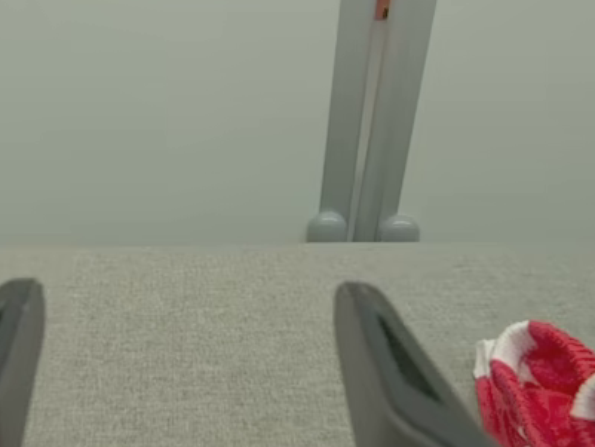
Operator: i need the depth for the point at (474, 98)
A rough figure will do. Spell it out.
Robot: six hundred ninety-five millimetres
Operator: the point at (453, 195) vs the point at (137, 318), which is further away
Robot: the point at (453, 195)
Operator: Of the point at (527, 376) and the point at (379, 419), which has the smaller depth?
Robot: the point at (379, 419)
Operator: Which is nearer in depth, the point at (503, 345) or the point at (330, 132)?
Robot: the point at (503, 345)
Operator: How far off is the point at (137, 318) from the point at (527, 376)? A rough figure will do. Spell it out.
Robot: one hundred sixty-two millimetres
